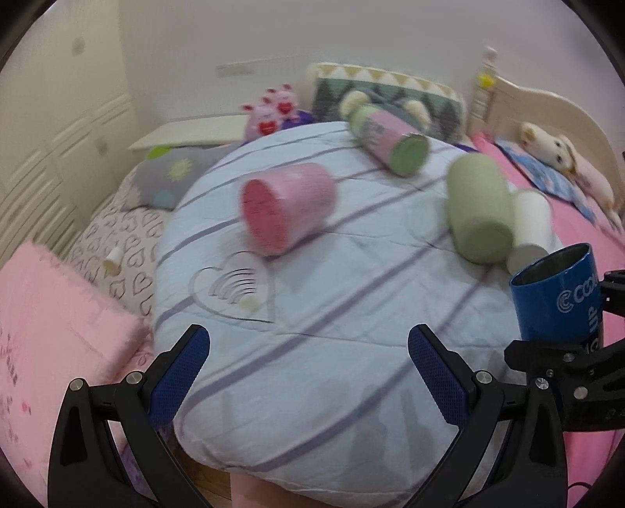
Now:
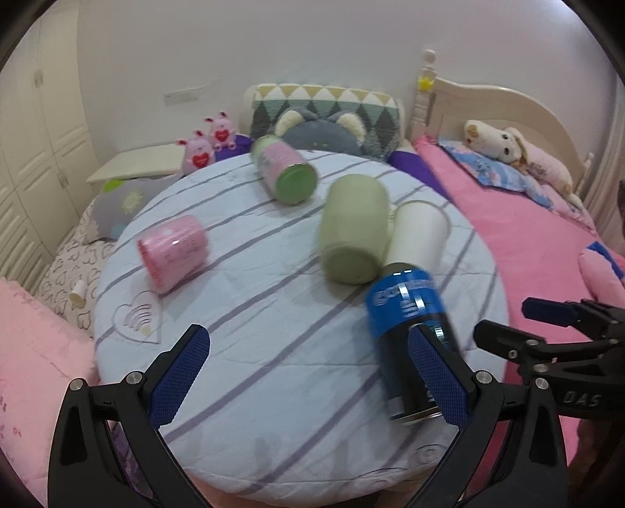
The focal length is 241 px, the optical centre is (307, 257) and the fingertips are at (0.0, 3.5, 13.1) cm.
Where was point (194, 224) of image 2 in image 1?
[322, 172]
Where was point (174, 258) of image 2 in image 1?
[306, 208]
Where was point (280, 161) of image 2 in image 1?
[394, 128]
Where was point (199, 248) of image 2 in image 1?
[328, 203]
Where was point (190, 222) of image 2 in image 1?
[317, 169]
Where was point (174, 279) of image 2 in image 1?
[296, 237]
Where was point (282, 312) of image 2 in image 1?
[425, 287]
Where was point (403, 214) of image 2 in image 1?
[521, 200]
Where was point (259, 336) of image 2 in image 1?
[407, 314]
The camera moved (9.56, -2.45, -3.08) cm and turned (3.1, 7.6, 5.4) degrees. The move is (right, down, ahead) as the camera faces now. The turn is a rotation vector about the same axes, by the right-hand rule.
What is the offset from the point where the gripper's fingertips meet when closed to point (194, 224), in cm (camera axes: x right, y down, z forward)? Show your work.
Match in image 1: (322, 172)
Lens distortion: too large to triangulate
Depth ≈ 22.3 cm
Right of the camera ≈ -11.4 cm
Down from the camera ≈ -3.3 cm
From the fingertips = (right, down, depth) - fingertips = (-11.4, -3.3, 22.3) - (0.0, 3.5, 13.1) = (-11.4, -6.8, 9.2) cm
Between the fingers? no
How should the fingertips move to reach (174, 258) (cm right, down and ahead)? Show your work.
Match in image 1: (306, 208)
Lens distortion: too large to triangulate
Depth ≈ 19.7 cm
Right of the camera ≈ -12.2 cm
Down from the camera ≈ 0.2 cm
From the fingertips = (right, down, depth) - fingertips = (-12.2, 0.2, 19.7) - (0.0, 3.5, 13.1) = (-12.2, -3.3, 6.6) cm
Between the fingers? no
